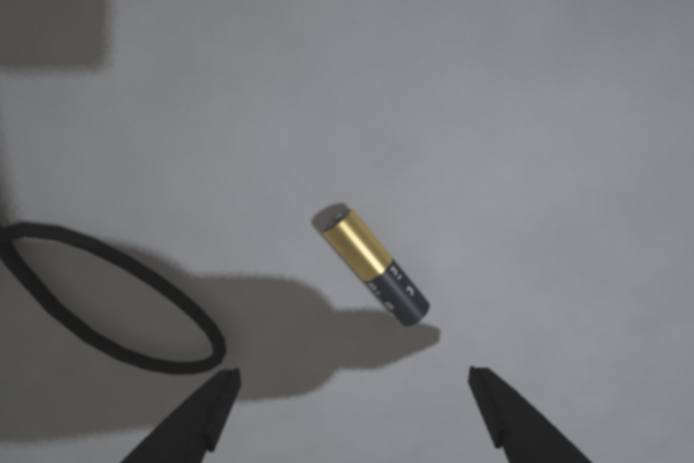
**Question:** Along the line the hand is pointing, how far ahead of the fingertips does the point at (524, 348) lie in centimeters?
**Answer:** 2.6

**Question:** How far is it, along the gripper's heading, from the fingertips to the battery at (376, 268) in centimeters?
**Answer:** 1.3

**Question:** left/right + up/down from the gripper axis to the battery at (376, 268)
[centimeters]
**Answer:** 0.8 to the right, 3.7 up

